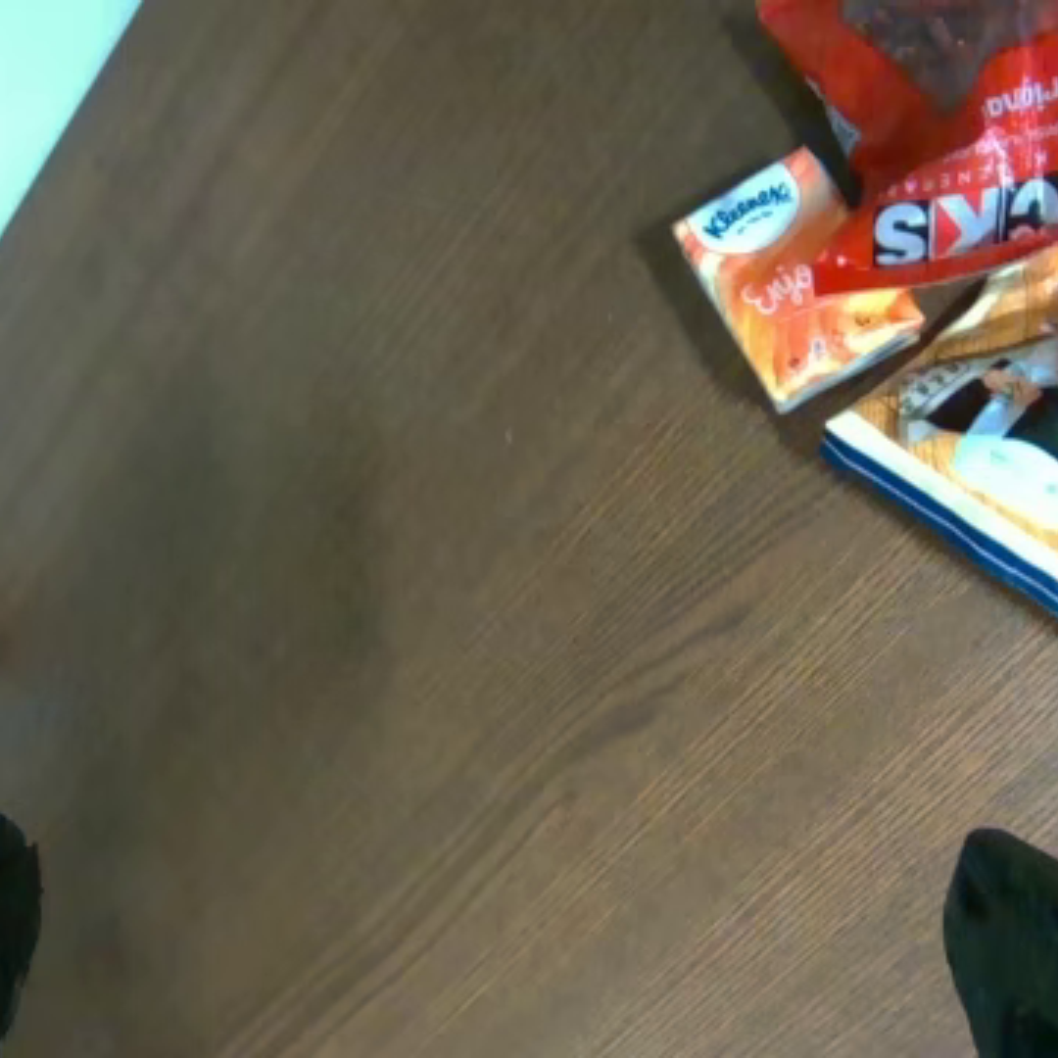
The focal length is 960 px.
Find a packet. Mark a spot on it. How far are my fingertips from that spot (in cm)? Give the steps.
Where the fingertips would meet: at (486, 877), depth ≈ 9.5 cm
Packet: at (753, 236), depth ≈ 32.1 cm
Ahead = object depth - fingertip depth = 32.1 - 9.5 = 22.6 cm
Right of the fingertips ≈ 9.0 cm
Down from the fingertips ≈ -13.3 cm
Total distance = √(ahead² + right² + down²) = √(22.6² + 9.0² + (-13.3)²) = 27.7 cm
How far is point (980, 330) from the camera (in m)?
0.301
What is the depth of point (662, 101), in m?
0.368
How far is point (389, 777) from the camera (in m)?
0.401
